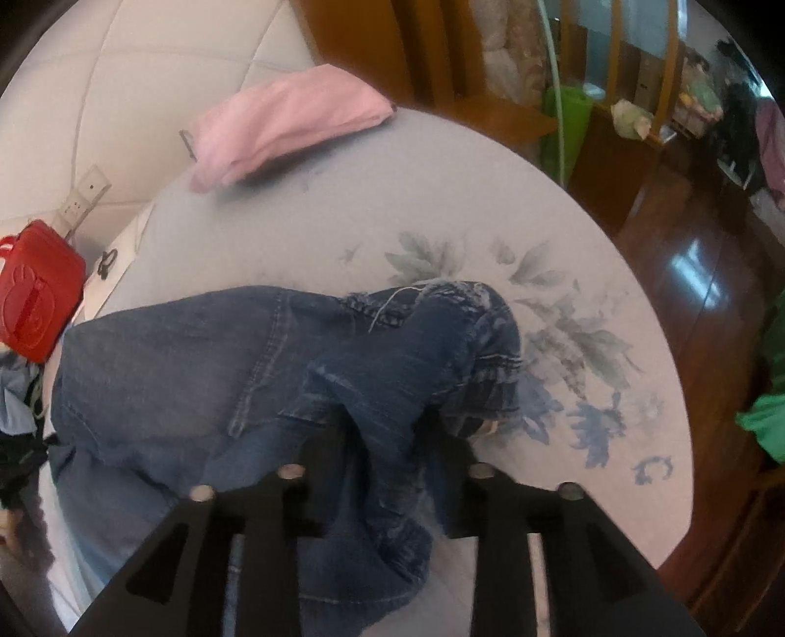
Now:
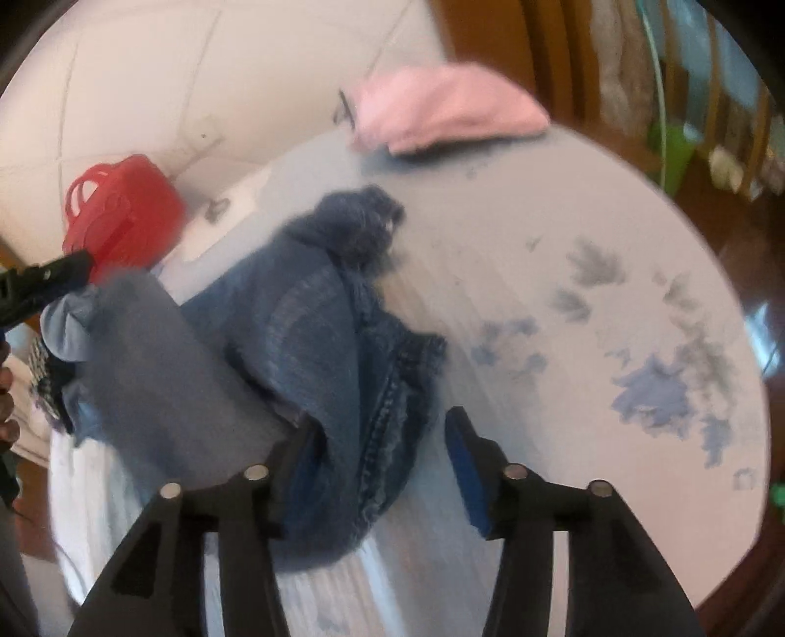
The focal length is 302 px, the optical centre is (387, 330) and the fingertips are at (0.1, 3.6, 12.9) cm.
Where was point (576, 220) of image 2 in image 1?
[404, 213]
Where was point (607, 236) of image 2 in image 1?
[439, 223]
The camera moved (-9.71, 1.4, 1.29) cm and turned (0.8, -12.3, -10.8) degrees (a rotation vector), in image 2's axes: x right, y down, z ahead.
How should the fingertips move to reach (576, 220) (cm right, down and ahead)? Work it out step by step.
Match in image 1: (404, 213)
Lens distortion: too large to triangulate
Depth ~ 24.3 cm
Right of the camera ~ 18.9 cm
Down from the camera ~ -11.0 cm
From the fingertips = (right, down, depth) - fingertips = (18.9, -11.0, 24.3) - (0.1, 3.6, 12.9) = (18.8, -14.6, 11.4) cm
Between the fingers? no
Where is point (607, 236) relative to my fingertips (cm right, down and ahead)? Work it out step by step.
Match in image 1: (439, 223)
Lens distortion: too large to triangulate
Depth ~ 22.3 cm
Right of the camera ~ 21.3 cm
Down from the camera ~ -9.1 cm
From the fingertips = (right, down, depth) - fingertips = (21.3, -9.1, 22.3) - (0.1, 3.6, 12.9) = (21.2, -12.7, 9.4) cm
Between the fingers? no
